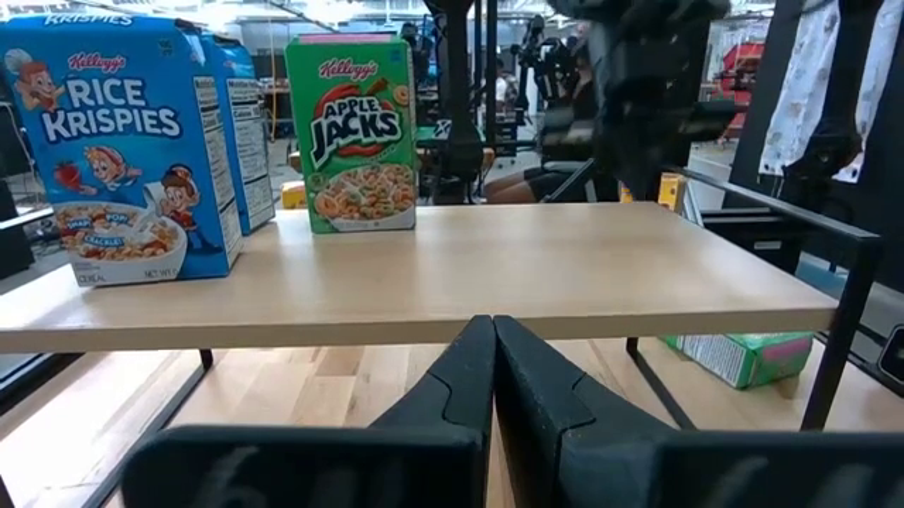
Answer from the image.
> If a printed copy of the photo were rotated by 180 degrees twice, where would the blue cereal box located at 108,75 be, left or right?
left
> Someone sees this photo directly on a screen. Which half, right or left, should they look at to find the blue cereal box located at 108,75?
left
